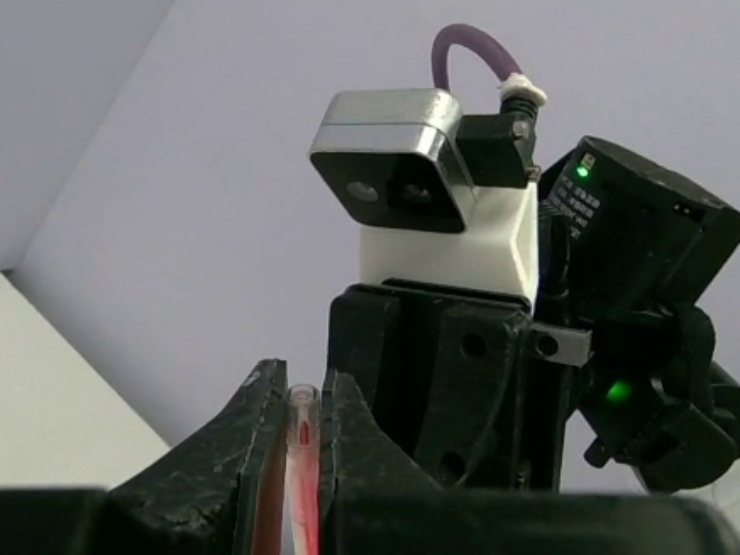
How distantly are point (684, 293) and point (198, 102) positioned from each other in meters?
0.701

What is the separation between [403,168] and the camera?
18.6 centimetres

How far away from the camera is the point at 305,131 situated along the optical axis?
804 millimetres

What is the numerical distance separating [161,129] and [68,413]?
37.7 cm

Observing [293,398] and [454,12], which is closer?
[293,398]

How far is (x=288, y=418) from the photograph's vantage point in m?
0.117

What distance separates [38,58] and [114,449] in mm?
453

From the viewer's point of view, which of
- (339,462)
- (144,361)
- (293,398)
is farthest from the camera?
(144,361)

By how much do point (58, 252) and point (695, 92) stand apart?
2.666 ft

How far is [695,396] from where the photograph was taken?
0.276 metres

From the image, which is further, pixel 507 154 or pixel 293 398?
pixel 507 154

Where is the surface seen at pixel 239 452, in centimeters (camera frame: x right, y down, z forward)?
(-1.8, 2.5, 9.2)

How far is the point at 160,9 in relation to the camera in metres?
0.810

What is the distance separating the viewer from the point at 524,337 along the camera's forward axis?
0.186m

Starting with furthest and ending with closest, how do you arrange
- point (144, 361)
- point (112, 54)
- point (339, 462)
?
point (144, 361) → point (112, 54) → point (339, 462)

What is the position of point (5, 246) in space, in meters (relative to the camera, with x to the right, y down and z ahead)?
(-0.494, -0.043, 0.876)

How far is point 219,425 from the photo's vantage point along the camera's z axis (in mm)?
104

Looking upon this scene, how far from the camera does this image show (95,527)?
1.33 inches

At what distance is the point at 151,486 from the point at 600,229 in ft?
0.676

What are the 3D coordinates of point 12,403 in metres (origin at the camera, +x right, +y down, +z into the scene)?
(-0.408, 0.144, 0.729)

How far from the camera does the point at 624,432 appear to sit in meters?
0.285

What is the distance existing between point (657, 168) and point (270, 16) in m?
0.648

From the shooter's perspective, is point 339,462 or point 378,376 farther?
point 378,376
